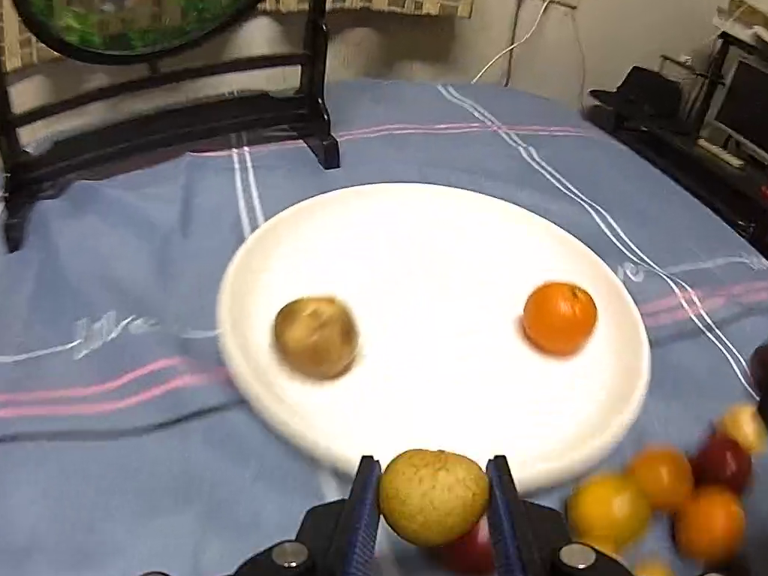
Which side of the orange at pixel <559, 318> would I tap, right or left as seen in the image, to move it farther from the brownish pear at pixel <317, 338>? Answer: left
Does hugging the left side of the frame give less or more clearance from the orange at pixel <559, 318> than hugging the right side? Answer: more
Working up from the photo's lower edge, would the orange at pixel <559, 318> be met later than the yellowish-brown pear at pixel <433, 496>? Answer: yes
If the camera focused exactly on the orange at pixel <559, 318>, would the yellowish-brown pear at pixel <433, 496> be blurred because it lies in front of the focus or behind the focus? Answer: in front of the focus
